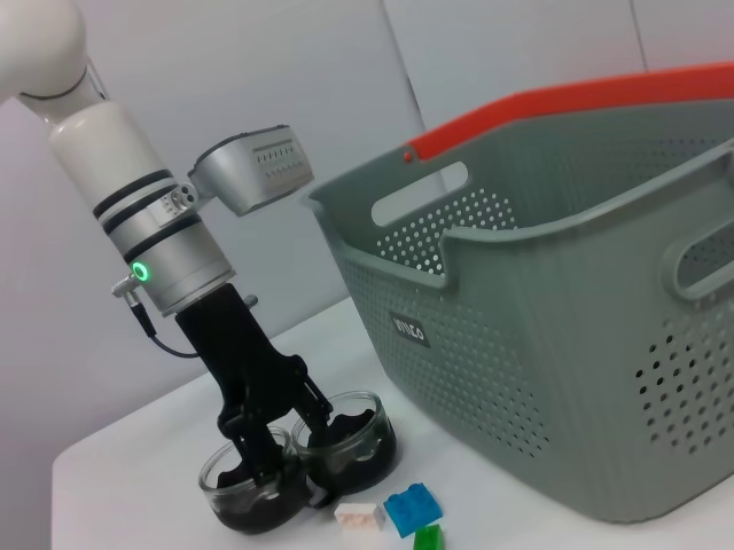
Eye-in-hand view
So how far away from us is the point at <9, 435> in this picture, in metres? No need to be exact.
0.83 metres
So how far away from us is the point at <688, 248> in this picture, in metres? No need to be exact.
0.34 metres
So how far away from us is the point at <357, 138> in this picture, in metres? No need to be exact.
0.90 metres
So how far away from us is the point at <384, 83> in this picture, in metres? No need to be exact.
0.90 metres
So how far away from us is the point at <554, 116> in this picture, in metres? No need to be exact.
0.65 metres
